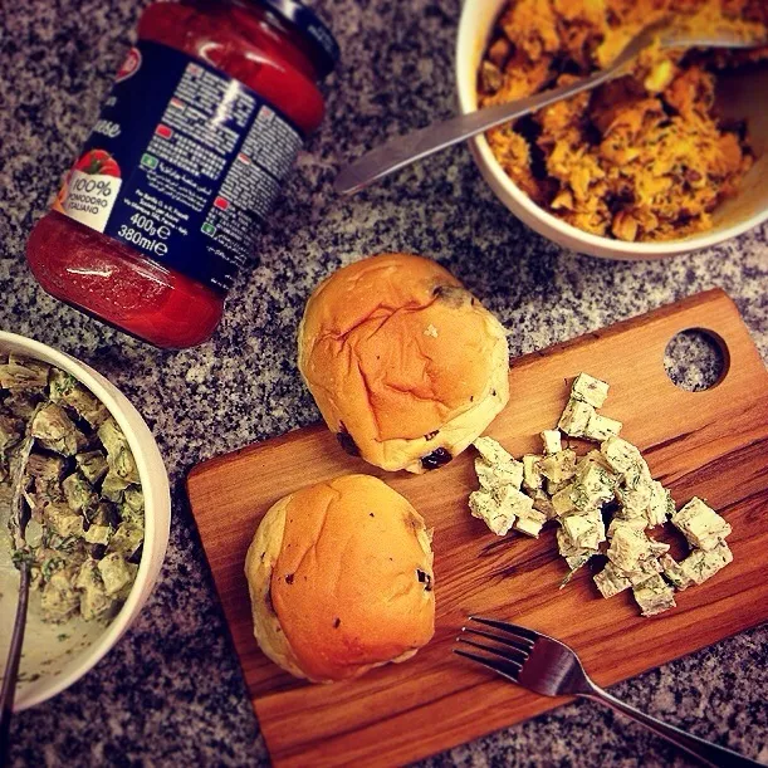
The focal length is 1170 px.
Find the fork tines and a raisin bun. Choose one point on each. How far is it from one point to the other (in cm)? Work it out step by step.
Fork tines: at (500, 651), depth ≈ 45.7 cm
Raisin bun: at (404, 362), depth ≈ 43.7 cm
Gap in the image plane ≈ 11.8 cm
Depth gap = 45.7 − 43.7 = 2.0 cm
Total distance = √(gap in the image plane² + depth gap²) = √(11.8² + 2.0²) = 12.0 cm
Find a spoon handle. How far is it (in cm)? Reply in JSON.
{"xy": [451, 133], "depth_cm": 43.5}
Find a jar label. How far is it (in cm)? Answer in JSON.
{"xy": [182, 164], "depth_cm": 43.5}
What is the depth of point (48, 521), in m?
0.447
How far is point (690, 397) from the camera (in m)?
0.479
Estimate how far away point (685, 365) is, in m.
0.489
